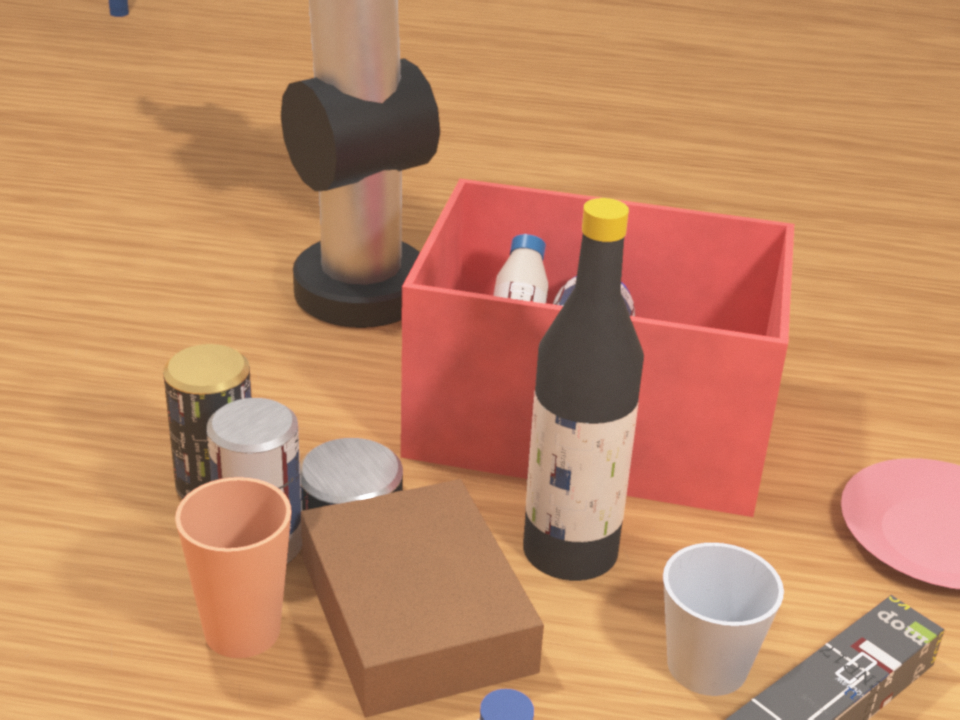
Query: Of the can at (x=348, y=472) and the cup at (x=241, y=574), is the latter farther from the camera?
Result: no
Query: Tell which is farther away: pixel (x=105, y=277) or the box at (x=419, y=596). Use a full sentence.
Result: Checking pixel (x=105, y=277) against the box at (x=419, y=596), the farther from the camera turns out to be pixel (x=105, y=277).
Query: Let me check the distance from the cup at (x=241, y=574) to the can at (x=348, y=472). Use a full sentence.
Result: The straight-line distance between the cup at (x=241, y=574) and the can at (x=348, y=472) is 0.194 m.
